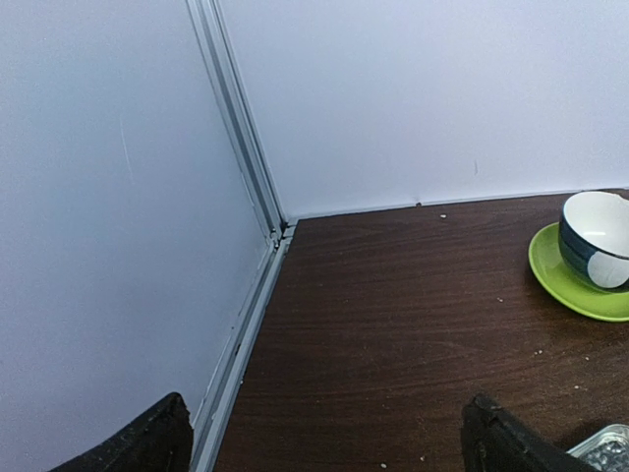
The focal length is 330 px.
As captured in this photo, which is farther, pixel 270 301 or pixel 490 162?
pixel 490 162

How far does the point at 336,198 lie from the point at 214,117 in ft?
0.701

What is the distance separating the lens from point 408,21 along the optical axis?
34.0 centimetres

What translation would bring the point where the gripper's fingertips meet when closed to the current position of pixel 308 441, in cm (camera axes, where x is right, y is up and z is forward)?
(-1.2, -8.9, 11.8)

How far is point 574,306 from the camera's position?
0.223 m

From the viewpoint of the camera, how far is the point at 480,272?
0.313 m

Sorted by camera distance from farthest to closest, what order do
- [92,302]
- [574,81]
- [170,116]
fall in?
[574,81] → [170,116] → [92,302]

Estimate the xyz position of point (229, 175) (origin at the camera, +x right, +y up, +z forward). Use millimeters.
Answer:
(-121, 91, 411)

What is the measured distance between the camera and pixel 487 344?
0.795ft

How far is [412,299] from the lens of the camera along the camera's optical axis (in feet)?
1.006

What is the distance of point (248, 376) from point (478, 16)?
1.588 ft

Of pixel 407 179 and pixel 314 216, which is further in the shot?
pixel 314 216

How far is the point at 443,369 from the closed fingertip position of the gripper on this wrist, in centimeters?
17.7

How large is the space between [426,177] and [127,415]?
17.77 inches

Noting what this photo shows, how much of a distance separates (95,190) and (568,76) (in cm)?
55.6

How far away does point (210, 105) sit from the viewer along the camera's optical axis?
14.73 inches

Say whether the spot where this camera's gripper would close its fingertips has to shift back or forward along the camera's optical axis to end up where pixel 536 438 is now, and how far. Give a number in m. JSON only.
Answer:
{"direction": "back", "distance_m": 0.033}

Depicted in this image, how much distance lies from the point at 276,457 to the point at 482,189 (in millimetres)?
433

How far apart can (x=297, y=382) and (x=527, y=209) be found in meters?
0.355

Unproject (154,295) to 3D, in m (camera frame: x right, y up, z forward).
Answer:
(-0.142, -0.042, 0.253)

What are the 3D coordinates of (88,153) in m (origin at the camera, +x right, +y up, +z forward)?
(-0.172, 0.067, 0.195)

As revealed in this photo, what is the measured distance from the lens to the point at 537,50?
0.322 meters

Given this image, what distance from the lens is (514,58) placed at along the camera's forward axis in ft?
1.105

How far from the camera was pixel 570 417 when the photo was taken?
6.62 inches

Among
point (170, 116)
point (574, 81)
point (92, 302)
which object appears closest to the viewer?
point (92, 302)

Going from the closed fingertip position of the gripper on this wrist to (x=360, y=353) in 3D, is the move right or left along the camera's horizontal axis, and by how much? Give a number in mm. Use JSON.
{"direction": "right", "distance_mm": 31}

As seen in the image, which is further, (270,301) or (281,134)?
(281,134)
